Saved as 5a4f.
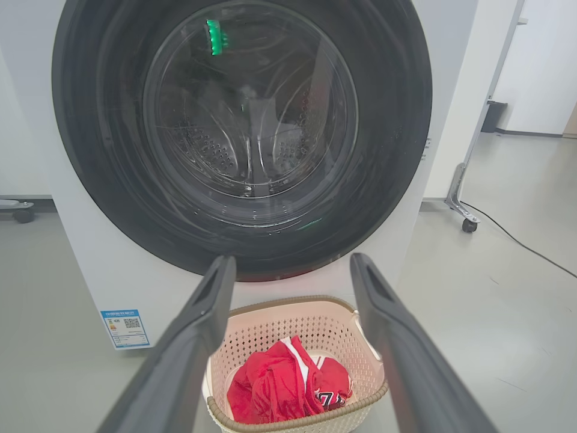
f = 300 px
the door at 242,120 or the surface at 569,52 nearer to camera Should be the door at 242,120.
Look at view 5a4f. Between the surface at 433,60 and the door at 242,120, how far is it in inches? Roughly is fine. Roughly 10 inches.
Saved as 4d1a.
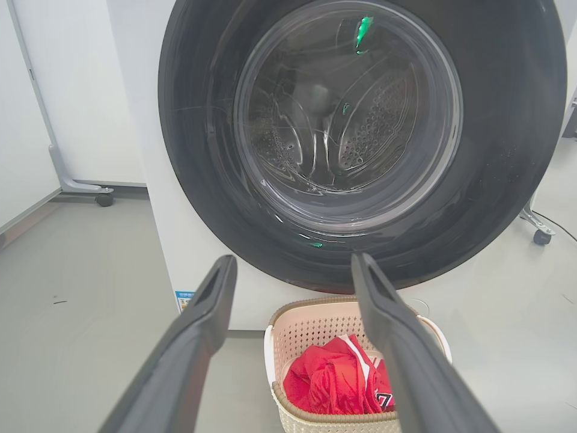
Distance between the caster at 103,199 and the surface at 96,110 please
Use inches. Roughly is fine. About 14 inches, straight-line.
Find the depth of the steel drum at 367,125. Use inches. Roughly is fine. 17 inches.
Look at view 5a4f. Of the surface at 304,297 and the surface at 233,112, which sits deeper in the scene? That would be the surface at 304,297.
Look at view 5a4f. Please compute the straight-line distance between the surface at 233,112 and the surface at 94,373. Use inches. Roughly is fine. About 21 inches apart.
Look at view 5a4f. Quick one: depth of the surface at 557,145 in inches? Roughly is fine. About 103 inches from the camera.
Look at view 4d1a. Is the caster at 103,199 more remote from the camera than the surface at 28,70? Yep.
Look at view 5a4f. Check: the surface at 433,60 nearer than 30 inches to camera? Yep.
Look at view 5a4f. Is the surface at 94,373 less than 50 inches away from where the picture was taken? Yep.
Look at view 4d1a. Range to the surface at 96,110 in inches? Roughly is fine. It's 33 inches away.
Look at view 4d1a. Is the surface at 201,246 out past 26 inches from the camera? Nope.
